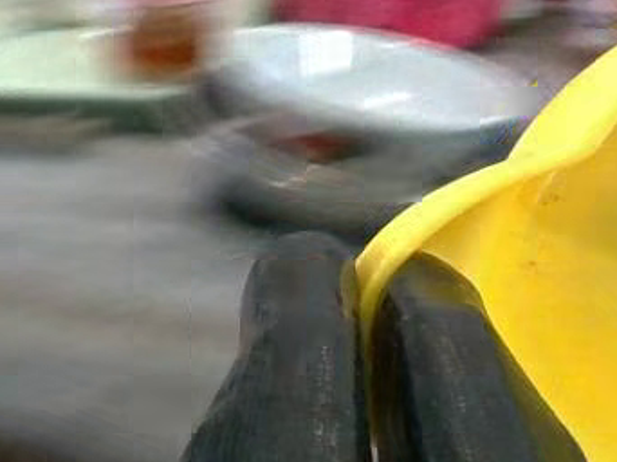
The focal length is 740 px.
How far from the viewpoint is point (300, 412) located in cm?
6.2

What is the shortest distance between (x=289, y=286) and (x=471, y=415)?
0.026 meters

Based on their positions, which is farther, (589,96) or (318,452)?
(589,96)

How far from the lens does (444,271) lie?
0.087 meters

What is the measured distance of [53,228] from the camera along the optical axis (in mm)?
353

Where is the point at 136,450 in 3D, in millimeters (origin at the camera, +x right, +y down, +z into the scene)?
(-57, 72, 244)

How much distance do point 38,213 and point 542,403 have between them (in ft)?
1.101

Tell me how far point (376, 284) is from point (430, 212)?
12mm

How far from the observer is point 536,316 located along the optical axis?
0.435 feet

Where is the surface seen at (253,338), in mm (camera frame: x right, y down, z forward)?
(-6, 11, 74)

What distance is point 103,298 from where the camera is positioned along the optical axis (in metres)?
0.309

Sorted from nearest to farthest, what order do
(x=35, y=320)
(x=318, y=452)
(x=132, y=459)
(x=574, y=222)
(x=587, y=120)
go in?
1. (x=318, y=452)
2. (x=587, y=120)
3. (x=574, y=222)
4. (x=132, y=459)
5. (x=35, y=320)

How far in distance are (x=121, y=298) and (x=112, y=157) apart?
0.428ft

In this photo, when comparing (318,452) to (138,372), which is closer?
(318,452)

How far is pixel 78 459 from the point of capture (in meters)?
0.243

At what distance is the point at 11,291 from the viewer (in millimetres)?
314

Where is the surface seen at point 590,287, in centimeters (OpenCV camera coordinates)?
(5.2, 1.0, 13.5)

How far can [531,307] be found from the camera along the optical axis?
0.432ft

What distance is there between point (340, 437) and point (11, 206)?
0.348 meters

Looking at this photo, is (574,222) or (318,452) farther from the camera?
(574,222)

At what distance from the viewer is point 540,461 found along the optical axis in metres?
0.060

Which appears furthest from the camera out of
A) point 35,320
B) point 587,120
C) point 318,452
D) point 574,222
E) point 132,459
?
point 35,320

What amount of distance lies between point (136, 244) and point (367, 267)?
265 mm
